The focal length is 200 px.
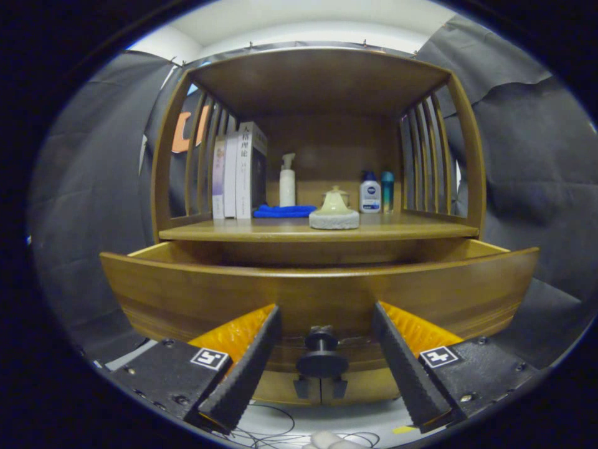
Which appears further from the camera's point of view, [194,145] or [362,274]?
[194,145]

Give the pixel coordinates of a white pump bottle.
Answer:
(287, 181)

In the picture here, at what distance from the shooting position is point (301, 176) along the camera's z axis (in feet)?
1.922

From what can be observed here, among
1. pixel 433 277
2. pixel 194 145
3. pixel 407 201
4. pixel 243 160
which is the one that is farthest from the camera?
pixel 407 201

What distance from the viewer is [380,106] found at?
0.456 meters

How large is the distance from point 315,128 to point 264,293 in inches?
23.19

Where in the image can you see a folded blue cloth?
[284,211]

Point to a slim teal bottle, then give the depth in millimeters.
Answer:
[387,190], 548 millimeters

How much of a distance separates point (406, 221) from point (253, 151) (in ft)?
1.292

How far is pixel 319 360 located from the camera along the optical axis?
0.096 metres

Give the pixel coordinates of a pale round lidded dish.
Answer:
(344,196)

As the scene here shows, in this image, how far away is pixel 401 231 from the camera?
25.4 centimetres

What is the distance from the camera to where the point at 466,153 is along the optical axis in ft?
0.774

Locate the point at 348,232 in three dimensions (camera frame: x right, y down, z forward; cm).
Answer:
(6.4, 1.2, 25.4)

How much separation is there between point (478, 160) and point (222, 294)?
40.3 centimetres

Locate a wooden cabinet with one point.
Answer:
[474,181]

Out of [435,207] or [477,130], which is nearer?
[477,130]

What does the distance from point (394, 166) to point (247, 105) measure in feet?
1.644

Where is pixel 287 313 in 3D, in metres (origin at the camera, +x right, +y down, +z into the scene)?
(-0.011, 0.079, 0.142)

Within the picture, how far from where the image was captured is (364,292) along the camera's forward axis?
0.135 metres

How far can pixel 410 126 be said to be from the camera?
0.436 m

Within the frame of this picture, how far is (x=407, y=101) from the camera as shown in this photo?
388mm

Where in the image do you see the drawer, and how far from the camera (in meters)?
[203,293], 0.147 meters
